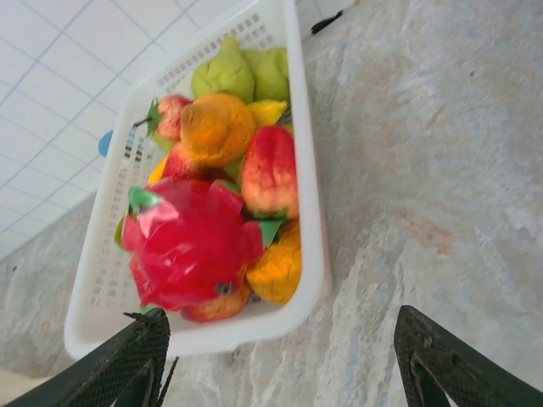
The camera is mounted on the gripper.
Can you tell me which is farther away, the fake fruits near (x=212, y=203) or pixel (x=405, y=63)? pixel (x=405, y=63)
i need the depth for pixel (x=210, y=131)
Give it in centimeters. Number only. 26.6
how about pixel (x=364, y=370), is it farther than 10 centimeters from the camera Yes.
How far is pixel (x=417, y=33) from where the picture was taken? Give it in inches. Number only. 13.7
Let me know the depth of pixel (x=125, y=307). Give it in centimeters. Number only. 33.8
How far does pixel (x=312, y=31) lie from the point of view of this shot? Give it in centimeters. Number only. 45.1
